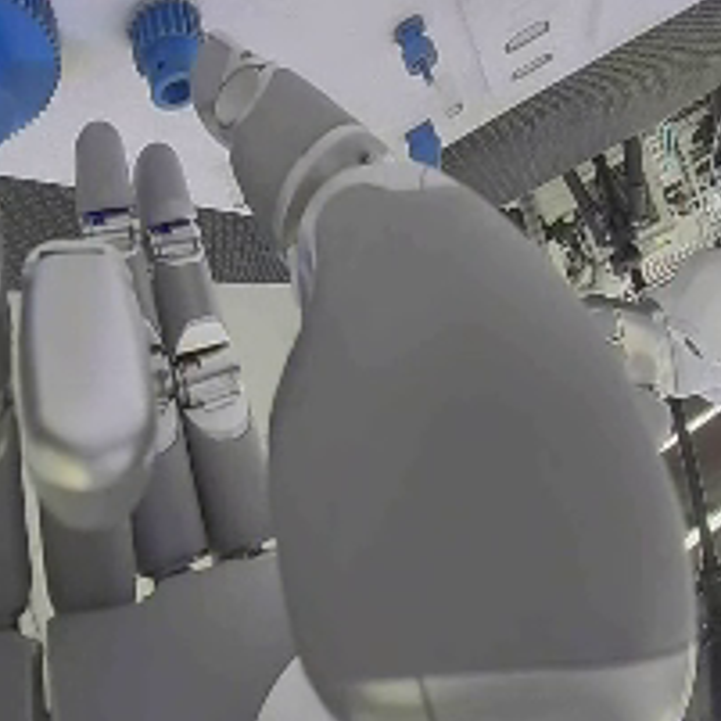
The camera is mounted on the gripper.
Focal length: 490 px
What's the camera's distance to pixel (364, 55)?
approx. 18.6 cm

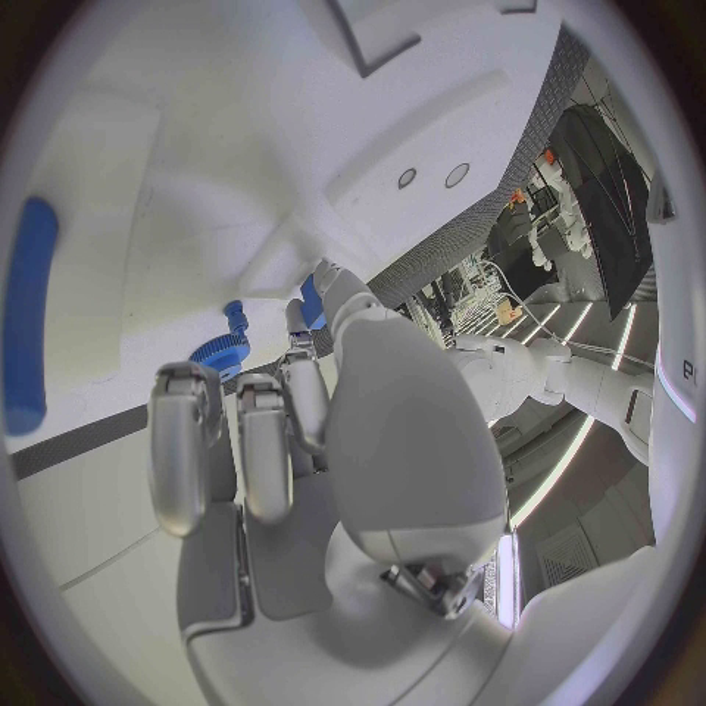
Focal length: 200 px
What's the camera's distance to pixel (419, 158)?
approx. 8.7 cm

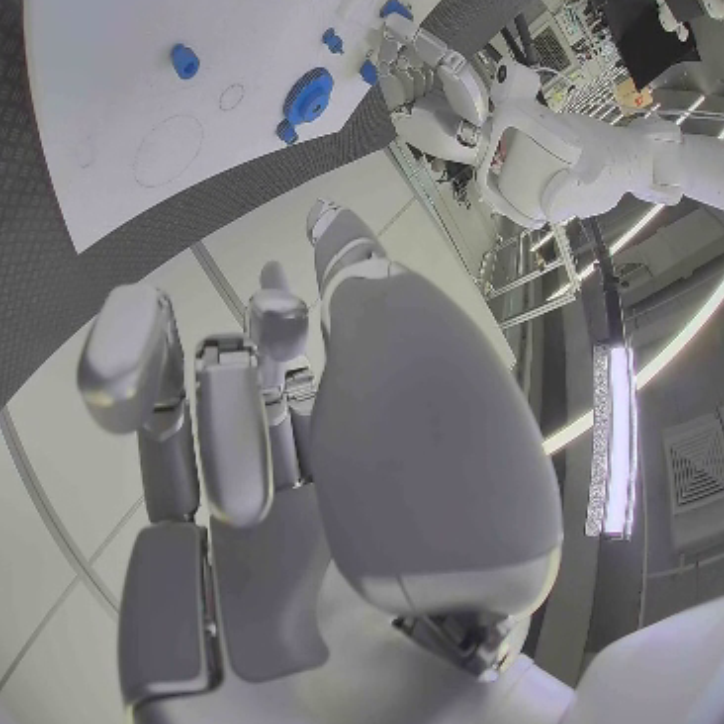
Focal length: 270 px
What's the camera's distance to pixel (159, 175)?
approx. 16.4 cm

